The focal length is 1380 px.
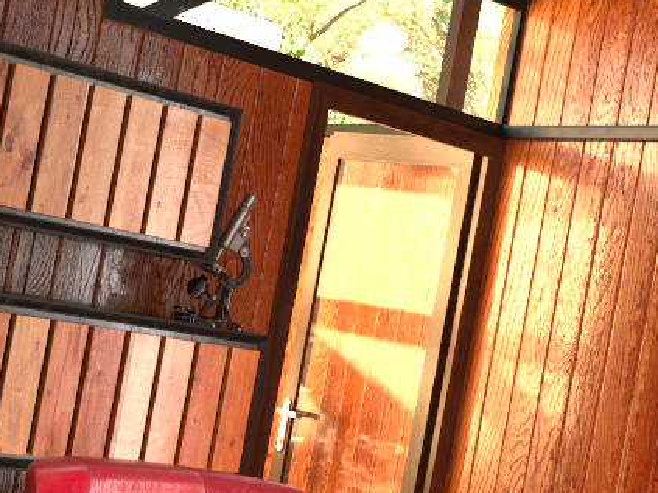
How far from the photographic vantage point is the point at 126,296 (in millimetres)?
3635

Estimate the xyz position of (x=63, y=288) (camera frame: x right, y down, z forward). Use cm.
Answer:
(-66, 11, 353)

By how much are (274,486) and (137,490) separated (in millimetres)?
255

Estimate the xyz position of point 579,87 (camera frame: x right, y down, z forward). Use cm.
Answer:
(75, -48, 413)

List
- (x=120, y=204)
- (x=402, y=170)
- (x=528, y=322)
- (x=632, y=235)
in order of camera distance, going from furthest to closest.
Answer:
(x=402, y=170), (x=528, y=322), (x=632, y=235), (x=120, y=204)

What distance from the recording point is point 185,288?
3.73m

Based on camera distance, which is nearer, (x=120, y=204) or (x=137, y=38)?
(x=120, y=204)

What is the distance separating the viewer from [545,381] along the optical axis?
4020 millimetres

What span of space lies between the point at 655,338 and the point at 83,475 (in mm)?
1853

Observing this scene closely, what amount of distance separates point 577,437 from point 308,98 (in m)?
1.23

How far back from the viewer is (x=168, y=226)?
10.9 feet

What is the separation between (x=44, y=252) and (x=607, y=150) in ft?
5.30

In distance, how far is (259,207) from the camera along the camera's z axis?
385 cm

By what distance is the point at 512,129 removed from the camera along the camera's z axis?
14.1ft

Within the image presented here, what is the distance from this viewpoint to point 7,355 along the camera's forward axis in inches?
123

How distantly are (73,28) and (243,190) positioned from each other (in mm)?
629

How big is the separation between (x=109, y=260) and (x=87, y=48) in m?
0.53

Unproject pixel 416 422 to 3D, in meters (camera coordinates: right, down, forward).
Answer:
(0.28, 0.56, 4.35)

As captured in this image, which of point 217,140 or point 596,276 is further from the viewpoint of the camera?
point 596,276

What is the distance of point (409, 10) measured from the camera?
4133mm

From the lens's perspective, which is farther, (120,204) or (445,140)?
(445,140)

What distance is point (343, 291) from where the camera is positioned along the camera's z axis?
468 centimetres

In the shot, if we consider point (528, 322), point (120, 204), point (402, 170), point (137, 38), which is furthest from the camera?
point (402, 170)
